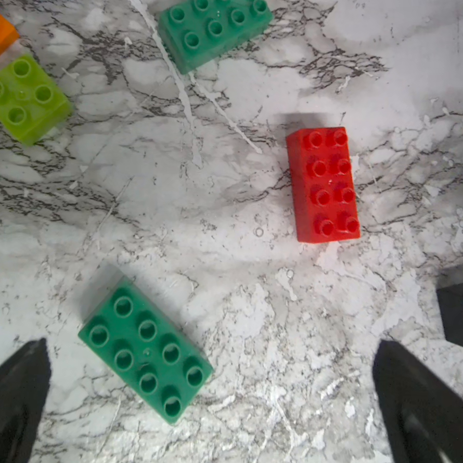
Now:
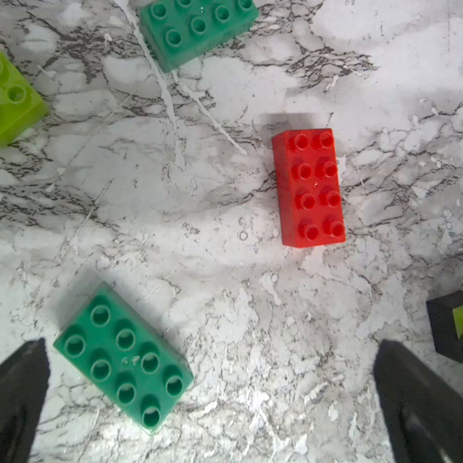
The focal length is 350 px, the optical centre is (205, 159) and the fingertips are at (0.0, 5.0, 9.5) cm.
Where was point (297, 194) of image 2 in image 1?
[312, 191]
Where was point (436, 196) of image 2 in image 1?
[448, 194]
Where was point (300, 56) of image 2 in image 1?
[312, 58]
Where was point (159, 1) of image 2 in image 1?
[177, 6]
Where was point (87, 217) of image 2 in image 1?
[108, 213]
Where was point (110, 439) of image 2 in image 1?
[130, 431]
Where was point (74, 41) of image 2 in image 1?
[96, 45]
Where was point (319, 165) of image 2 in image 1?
[333, 162]
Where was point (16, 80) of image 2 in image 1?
[43, 81]
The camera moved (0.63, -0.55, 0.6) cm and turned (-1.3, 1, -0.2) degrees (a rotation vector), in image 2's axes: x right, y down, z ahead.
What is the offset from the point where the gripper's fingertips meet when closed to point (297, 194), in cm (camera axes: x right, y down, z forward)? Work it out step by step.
In image 1: (312, 191)
Lens distortion: small
Without the rotation = (312, 191) rotated by (1.3, -1, 0.2) degrees = (305, 183)
Disparity in y = 183 − 194 = -11 px
Pixels from centre = 183 − 159 = 24 px
Depth = (focal length × move down − pixels from centre × move ahead) ÷ disparity = (350 × (-0.55) − 24 × 0.6) ÷ (-11) = (-192.5 − 14.4) ÷ (-11) = -206.9 ÷ (-11) = 18.8 cm
Right of the camera ≈ 4.9 cm
Down from the camera ≈ 1.7 cm
From the fingertips = (right, down, depth) − fingertips = (4.9, 1.7, 18.8) − (0.0, 5.0, 9.5) = (4.9, -3.3, 9.3) cm
Between the fingers? no
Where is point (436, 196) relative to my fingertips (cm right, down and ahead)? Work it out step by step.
In image 1: (448, 194)
Lens distortion: small, but non-square pixels can throw off triangulation
Estimated depth ≈ 23.9 cm
Right of the camera ≈ 15.7 cm
Down from the camera ≈ 2.3 cm
From the fingertips = (right, down, depth) − fingertips = (15.7, 2.3, 23.9) − (0.0, 5.0, 9.5) = (15.7, -2.7, 14.4) cm
Between the fingers? no
